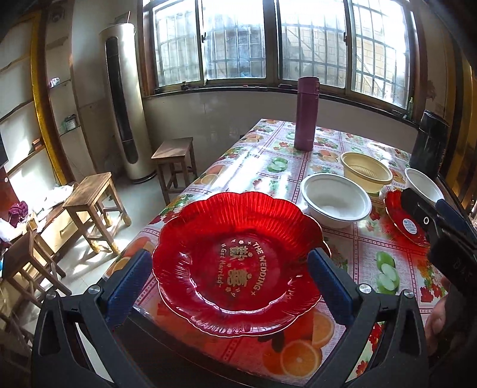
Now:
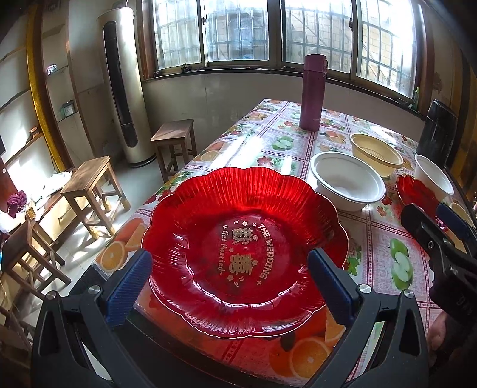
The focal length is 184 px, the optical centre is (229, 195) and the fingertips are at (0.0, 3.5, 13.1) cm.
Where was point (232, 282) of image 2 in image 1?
[229, 292]
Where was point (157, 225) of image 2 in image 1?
[164, 244]
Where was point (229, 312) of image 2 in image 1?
[227, 317]
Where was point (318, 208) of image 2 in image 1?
[305, 229]
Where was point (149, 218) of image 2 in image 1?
[156, 237]
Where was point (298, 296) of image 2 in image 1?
[287, 303]
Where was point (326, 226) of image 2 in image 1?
[312, 244]
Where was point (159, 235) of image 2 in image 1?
[166, 253]
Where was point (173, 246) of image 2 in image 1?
[178, 263]
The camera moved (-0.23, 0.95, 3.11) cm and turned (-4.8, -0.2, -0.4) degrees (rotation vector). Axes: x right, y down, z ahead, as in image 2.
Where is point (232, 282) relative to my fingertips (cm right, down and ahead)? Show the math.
Same point in image 1: (229, 292)
Lens distortion: too large to triangulate
Depth by eye ≈ 17.0 cm
Right of the camera ≈ 0.3 cm
Down from the camera ≈ 8.6 cm
Offset = (right, down, depth) - fingertips = (0.3, 8.6, 17.0) - (0.0, 3.5, 13.1) = (0.3, 5.1, 3.9) cm
Is that point where the fingertips would close? no
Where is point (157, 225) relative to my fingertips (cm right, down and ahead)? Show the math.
Same point in image 1: (164, 244)
Lens distortion: small
With the camera's turn undone = (164, 244) rotated by (4.8, 0.2, 0.4) degrees = (166, 227)
Parallax in x = 166 - 157 = 9 px, too small to triangulate
Depth by eye ≈ 17.8 cm
Right of the camera ≈ -7.4 cm
Down from the camera ≈ 3.0 cm
Offset = (right, down, depth) - fingertips = (-7.4, 3.0, 17.8) - (0.0, 3.5, 13.1) = (-7.4, -0.5, 4.7) cm
Is that point where the fingertips would close? no
